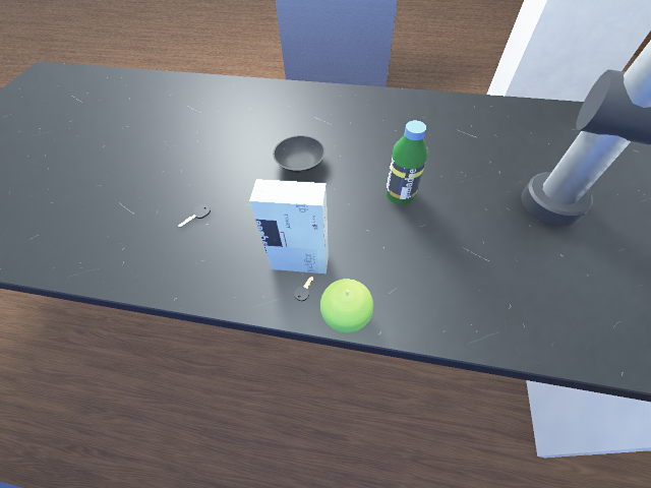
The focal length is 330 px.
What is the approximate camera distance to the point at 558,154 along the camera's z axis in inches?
26.11

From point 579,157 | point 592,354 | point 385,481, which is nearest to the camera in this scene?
point 592,354

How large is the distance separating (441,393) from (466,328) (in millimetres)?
685

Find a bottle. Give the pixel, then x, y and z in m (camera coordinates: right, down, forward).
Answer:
(407, 164), at (0.129, -0.126, 0.522)

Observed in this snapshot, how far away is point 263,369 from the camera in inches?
42.93

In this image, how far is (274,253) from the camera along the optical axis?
0.489 metres

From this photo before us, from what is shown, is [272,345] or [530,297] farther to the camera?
[272,345]

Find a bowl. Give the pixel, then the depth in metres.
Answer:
(299, 154), 0.679 metres

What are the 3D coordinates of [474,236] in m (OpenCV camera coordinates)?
(0.249, -0.013, 0.556)

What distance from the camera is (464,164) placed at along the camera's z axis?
0.654 meters

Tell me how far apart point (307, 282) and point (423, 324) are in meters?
0.181

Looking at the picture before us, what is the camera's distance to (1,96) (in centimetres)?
84.0

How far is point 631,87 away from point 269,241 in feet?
1.585

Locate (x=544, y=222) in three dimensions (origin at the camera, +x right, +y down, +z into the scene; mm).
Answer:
(371, -37, 563)

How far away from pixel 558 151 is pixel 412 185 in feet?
1.146

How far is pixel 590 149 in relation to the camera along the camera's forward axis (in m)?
0.467

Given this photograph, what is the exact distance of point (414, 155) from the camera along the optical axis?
0.512m

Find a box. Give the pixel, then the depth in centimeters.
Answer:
[292, 224], 42.4 centimeters

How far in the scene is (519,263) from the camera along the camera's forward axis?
20.61 inches

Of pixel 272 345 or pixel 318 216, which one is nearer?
pixel 318 216
